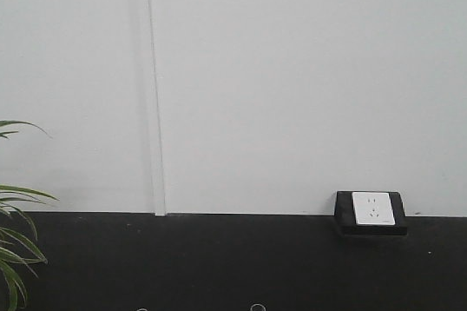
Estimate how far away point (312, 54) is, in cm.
90.8
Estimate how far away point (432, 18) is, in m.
0.87
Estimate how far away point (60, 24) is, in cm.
90.6
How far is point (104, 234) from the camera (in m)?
0.99
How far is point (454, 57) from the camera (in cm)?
90.0
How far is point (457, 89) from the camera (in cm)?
92.5
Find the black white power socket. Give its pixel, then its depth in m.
(358, 213), 0.987 m
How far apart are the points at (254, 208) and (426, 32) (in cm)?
53.7
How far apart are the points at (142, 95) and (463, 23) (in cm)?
68.5
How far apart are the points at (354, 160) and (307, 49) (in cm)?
27.8
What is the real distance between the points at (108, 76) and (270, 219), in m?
0.50
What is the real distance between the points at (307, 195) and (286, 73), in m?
0.30
